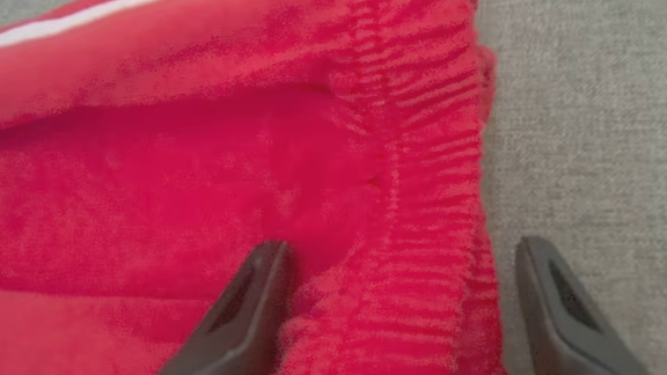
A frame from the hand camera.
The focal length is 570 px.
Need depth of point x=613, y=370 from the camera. 7.2 centimeters
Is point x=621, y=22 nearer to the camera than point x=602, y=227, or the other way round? Point x=602, y=227
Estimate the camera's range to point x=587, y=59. 12.8 centimeters
